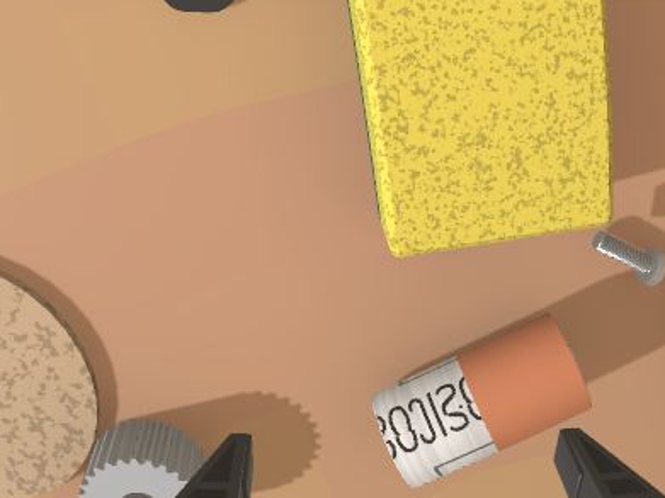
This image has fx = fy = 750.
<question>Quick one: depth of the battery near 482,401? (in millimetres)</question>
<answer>211 millimetres</answer>
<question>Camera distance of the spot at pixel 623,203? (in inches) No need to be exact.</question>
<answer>9 inches</answer>
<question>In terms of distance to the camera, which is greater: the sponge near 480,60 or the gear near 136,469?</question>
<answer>the gear</answer>
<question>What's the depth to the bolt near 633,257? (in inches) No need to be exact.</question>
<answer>9 inches</answer>
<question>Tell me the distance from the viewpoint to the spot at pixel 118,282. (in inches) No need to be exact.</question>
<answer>9 inches</answer>
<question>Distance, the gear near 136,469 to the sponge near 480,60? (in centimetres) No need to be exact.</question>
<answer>16 centimetres</answer>
